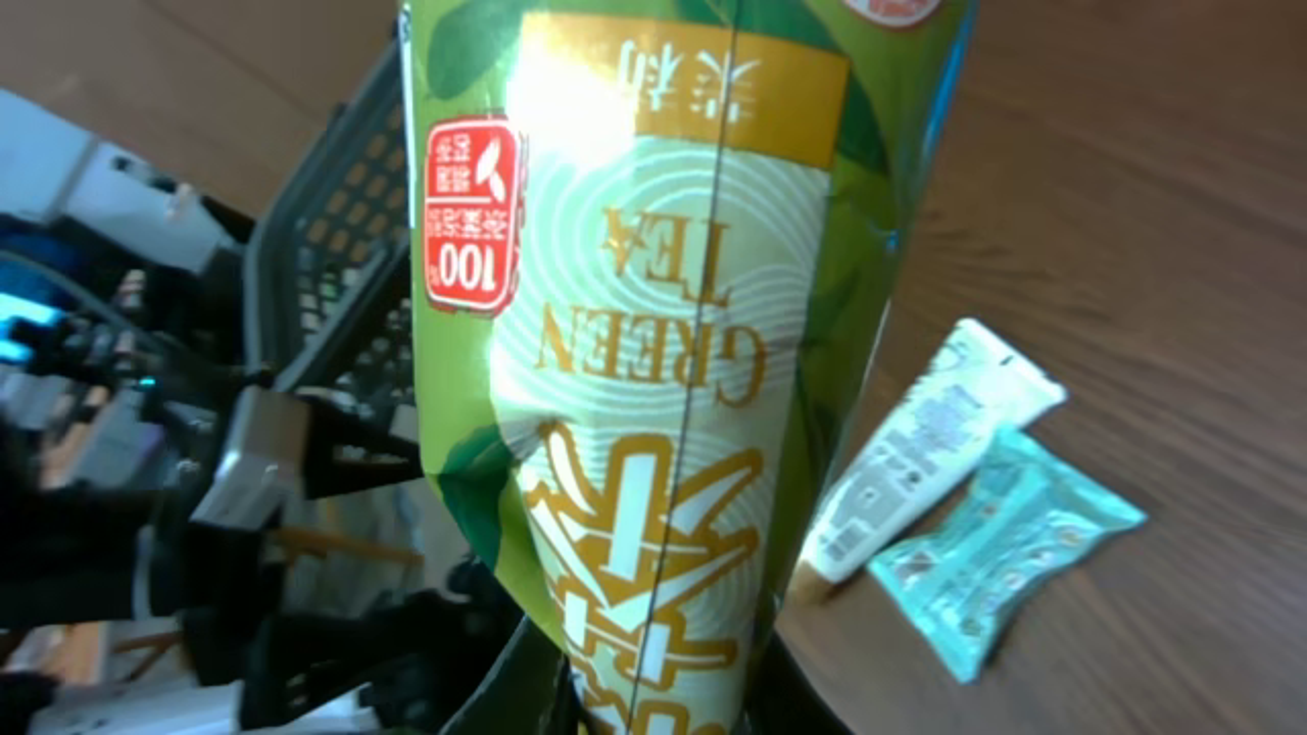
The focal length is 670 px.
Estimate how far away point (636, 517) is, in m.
0.06
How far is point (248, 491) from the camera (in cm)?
25.8
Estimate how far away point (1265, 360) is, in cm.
35.4
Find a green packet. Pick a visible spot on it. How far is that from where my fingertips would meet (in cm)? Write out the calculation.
Where the fingertips would meet: pixel (646, 607), depth ≈ 9.5 cm
Green packet: pixel (1036, 513), depth ≈ 37.2 cm
Ahead = object depth - fingertip depth = 37.2 - 9.5 = 27.7 cm
Right of the fingertips ≈ 22.0 cm
Down from the fingertips ≈ 4.9 cm
Total distance = √(ahead² + right² + down²) = √(27.7² + 22.0² + 4.9²) = 35.7 cm
